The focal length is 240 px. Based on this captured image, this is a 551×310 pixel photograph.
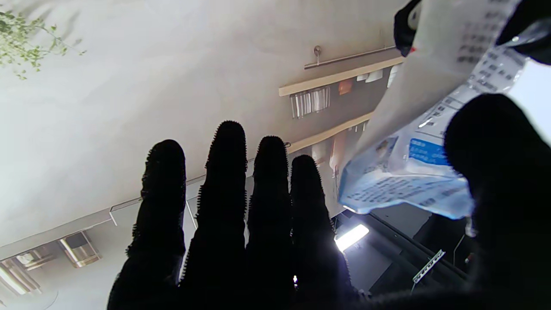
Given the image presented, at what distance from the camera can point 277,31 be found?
2.170 feet

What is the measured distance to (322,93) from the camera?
80.1cm

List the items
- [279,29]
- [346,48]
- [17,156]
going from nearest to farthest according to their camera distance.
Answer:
[17,156], [279,29], [346,48]

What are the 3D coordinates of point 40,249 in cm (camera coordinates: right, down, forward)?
(-57.7, 24.2, 58.7)

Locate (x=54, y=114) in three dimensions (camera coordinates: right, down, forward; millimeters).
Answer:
(-460, -84, 501)

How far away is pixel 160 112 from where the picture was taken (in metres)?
0.60

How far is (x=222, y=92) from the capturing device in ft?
2.13

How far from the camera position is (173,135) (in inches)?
25.01

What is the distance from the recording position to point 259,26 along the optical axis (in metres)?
0.64

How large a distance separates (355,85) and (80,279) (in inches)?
42.50

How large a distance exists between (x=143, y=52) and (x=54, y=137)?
0.900 ft

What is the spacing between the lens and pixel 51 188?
0.55 meters

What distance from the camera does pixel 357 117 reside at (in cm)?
93.2

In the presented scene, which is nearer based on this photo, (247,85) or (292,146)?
(247,85)

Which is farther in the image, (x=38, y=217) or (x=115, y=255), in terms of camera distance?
(x=115, y=255)

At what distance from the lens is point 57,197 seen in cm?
56.5

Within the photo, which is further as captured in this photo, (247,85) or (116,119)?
(247,85)

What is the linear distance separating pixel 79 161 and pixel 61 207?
132 millimetres

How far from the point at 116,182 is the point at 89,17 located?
1.269ft

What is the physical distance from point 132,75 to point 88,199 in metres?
0.34

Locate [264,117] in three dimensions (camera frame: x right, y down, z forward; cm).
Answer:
(-1.0, -11.2, 73.2)

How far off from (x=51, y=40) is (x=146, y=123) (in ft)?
0.77

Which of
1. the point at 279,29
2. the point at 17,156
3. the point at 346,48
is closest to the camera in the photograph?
the point at 17,156
